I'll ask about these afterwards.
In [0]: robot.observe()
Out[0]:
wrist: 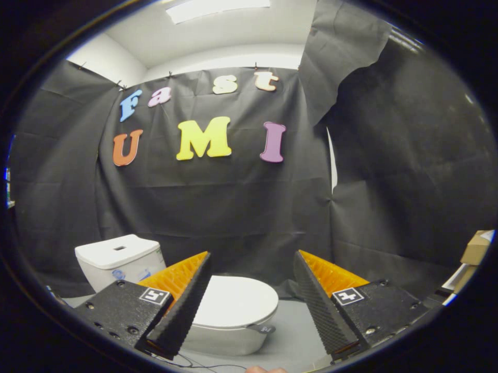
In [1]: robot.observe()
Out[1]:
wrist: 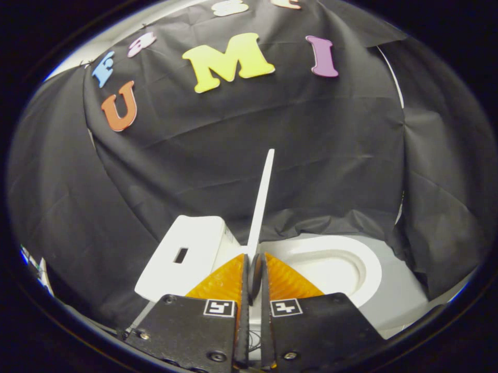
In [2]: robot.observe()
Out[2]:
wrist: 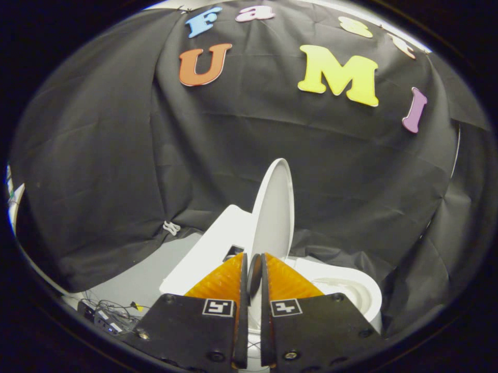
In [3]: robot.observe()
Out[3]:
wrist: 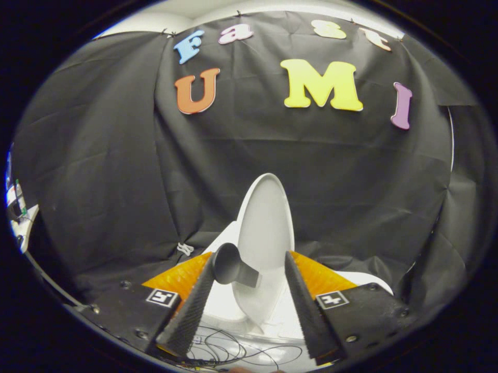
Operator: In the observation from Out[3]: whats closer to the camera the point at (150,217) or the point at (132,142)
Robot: the point at (132,142)
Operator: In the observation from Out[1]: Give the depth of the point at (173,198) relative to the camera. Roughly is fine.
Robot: around 115 cm
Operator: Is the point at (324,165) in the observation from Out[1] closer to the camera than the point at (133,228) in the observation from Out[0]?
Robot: yes
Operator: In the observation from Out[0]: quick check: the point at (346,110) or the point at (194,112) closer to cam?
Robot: the point at (346,110)
